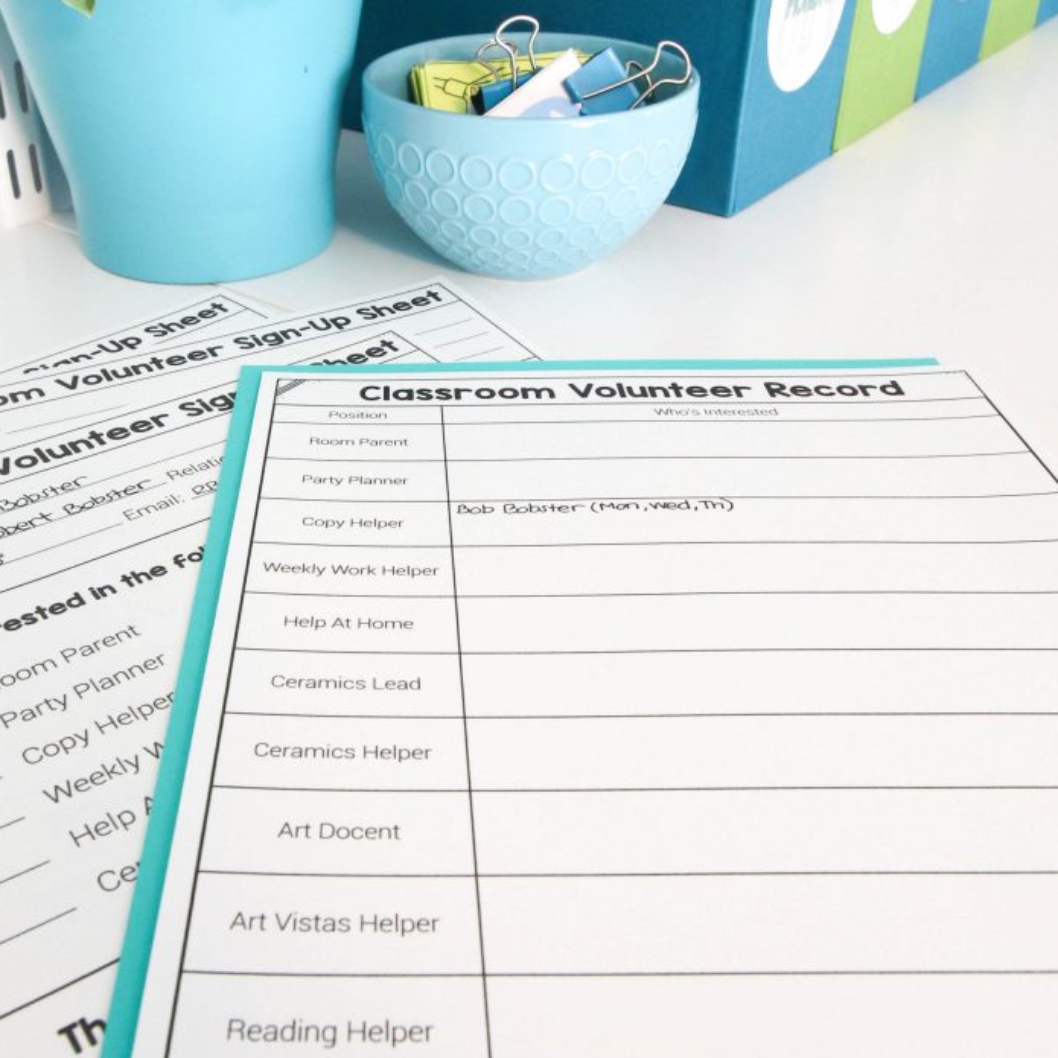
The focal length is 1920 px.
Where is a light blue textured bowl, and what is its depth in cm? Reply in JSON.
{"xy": [524, 166], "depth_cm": 65.8}
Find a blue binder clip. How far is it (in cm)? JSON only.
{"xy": [626, 81], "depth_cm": 68.7}
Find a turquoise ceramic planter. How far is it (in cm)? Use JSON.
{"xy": [195, 107], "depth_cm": 66.5}
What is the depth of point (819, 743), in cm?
49.1
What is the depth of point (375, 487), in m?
0.58
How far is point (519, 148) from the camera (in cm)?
65.5
